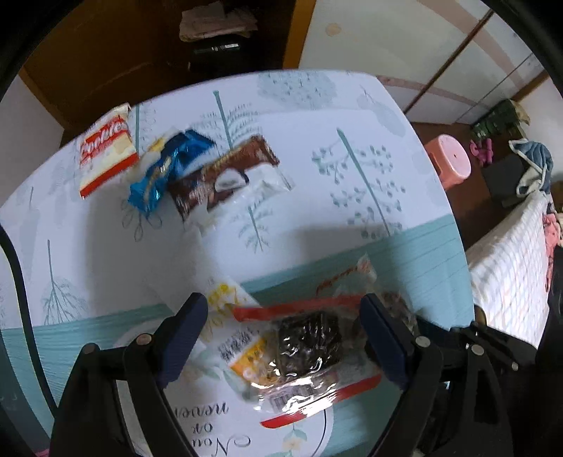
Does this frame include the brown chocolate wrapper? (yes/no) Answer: Yes
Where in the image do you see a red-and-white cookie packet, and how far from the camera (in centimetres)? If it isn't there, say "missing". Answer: 105,154, 13.0 centimeters
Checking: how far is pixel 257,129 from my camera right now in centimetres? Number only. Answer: 16.3
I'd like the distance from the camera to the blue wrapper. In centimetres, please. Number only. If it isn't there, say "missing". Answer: 13.1
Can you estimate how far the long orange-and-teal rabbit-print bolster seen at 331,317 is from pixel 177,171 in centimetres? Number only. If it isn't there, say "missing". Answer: missing
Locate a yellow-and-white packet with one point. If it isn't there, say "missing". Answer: 243,352
